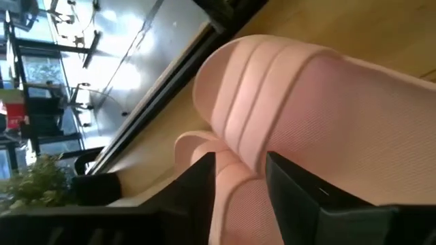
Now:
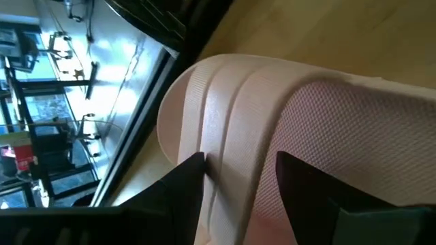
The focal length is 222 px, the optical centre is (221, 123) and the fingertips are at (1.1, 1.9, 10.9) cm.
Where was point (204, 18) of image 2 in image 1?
[248, 5]
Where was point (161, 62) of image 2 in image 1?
[204, 36]
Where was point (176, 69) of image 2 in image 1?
[215, 44]
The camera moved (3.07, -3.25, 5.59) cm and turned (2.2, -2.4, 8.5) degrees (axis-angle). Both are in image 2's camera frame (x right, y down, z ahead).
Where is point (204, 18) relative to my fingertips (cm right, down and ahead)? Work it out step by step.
In image 1: (248, 5)
Lens distortion: small
With the camera's turn undone = (248, 5) rotated by (-2.2, 2.4, -8.5) degrees = (240, 12)
Disparity in x = 240 - 204 = 36 px
Pixels from centre = 240 - 221 = 19 px
Depth = (focal length * move right - pixels from centre * move ahead) / disparity = (222 * 3.07 - 19 * 5.59) / 36 = (681.54 - 106.21) / 36 = 575.33 / 36 = 16.0 cm
Right of the camera = (x - centre x) * depth / focal length = (204 - 221) * 16.0 / 222 = -1.2 cm
Down from the camera = (y - centre y) * depth / focal length = (18 - 123) * 16.0 / 222 = -7.6 cm
From the fingertips = (right, down, depth) - fingertips = (-1.2, -7.6, 16.0) - (1.1, 1.9, 10.9) = (-2.3, -9.5, 5.1) cm
Is that point where the fingertips would close? no
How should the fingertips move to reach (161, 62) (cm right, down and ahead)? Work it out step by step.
In image 1: (204, 36)
Lens distortion: small
With the camera's turn undone = (204, 36) rotated by (-2.2, 2.4, -8.5) degrees = (202, 49)
Disparity in x = 202 - 161 = 41 px
Pixels from centre = 202 - 221 = -19 px
Depth = (focal length * move right - pixels from centre * move ahead) / disparity = (222 * 3.07 - (-19) * 5.59) / 41 = (681.54 - (-106.21)) / 41 = 787.75 / 41 = 19.2 cm
Right of the camera = (x - centre x) * depth / focal length = (161 - 221) * 19.2 / 222 = -5.2 cm
Down from the camera = (y - centre y) * depth / focal length = (62 - 123) * 19.2 / 222 = -5.3 cm
From the fingertips = (right, down, depth) - fingertips = (-5.2, -5.3, 19.2) - (1.1, 1.9, 10.9) = (-6.3, -7.2, 8.3) cm
Is that point where the fingertips would close? no
